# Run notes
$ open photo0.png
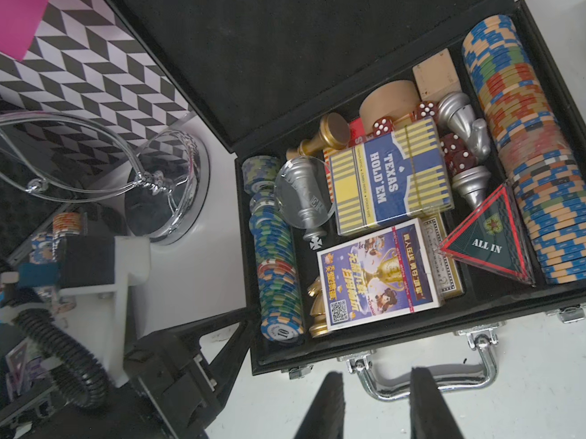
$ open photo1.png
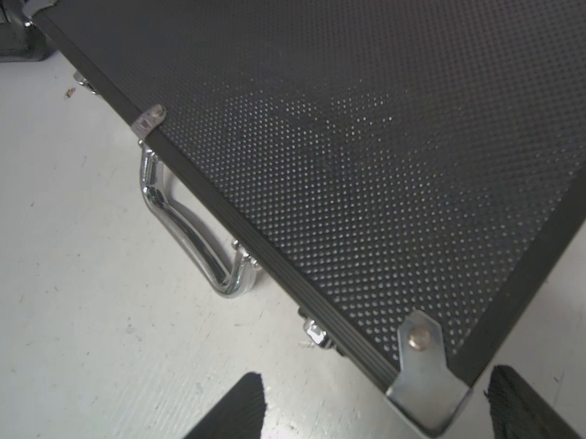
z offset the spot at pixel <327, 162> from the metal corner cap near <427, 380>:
3.4cm
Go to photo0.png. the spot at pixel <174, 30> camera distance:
26.9cm
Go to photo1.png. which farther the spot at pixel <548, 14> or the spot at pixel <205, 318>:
the spot at pixel <205, 318>
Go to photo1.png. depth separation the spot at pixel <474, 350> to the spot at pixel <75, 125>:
18.8cm
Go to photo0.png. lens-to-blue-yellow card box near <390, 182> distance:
20.2cm
